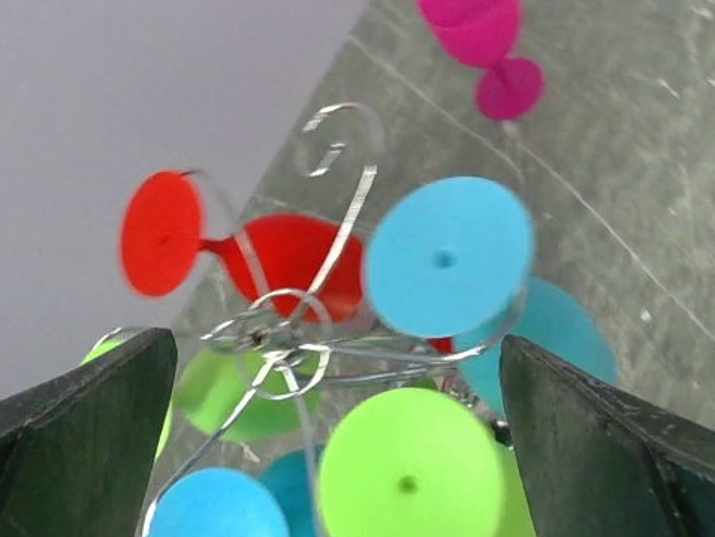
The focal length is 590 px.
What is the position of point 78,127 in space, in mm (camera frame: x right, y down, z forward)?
(-274, -138, 565)

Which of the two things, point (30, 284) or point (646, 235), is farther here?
point (30, 284)

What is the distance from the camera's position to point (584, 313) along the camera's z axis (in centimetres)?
32.6

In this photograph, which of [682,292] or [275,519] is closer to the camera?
[275,519]

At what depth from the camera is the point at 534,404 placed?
124mm

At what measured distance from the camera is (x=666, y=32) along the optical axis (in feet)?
1.897

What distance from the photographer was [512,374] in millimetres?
140

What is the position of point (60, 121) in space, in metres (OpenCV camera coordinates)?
(-0.284, -0.140, 0.550)

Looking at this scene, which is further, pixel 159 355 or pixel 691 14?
pixel 691 14

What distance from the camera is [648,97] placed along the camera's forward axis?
569 millimetres

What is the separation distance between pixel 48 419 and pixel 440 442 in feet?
0.560

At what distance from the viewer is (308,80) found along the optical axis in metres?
0.758

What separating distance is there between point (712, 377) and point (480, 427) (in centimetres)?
35.1

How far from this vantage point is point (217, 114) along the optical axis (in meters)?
0.678

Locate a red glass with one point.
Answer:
[287, 262]

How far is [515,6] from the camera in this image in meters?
0.501

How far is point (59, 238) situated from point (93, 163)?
3.42 inches

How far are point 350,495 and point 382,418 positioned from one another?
0.109ft
